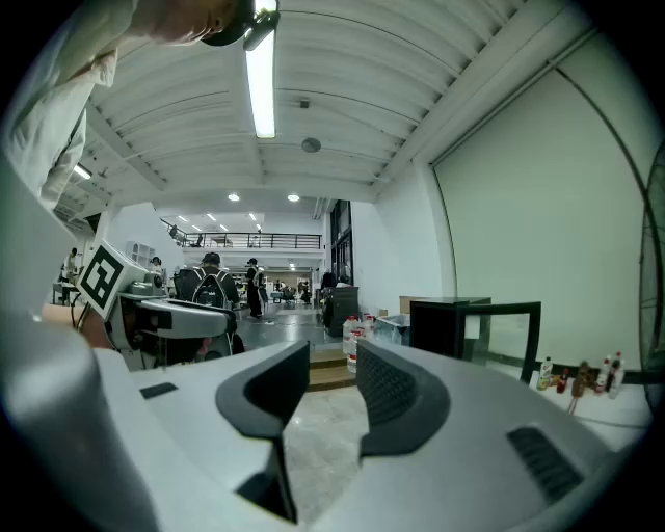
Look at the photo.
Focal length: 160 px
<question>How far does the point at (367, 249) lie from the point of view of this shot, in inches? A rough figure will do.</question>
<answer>118 in</answer>
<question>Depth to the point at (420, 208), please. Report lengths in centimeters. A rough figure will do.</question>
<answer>164 cm</answer>
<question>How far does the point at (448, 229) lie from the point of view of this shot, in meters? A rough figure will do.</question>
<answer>1.46 m</answer>
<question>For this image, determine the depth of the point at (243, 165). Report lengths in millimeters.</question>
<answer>1884 mm</answer>
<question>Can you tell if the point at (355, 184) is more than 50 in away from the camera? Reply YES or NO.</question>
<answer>YES</answer>
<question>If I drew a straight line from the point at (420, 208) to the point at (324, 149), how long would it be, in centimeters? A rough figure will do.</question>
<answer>142 cm</answer>
